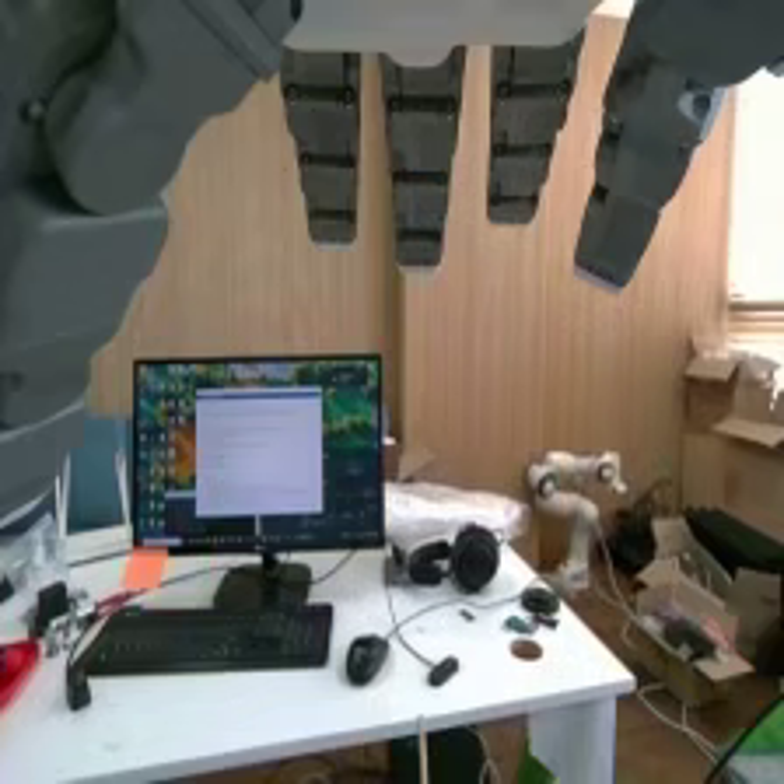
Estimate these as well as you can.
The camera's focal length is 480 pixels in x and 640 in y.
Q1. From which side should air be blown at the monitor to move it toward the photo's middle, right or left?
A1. Left

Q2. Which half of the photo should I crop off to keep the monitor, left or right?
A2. Right

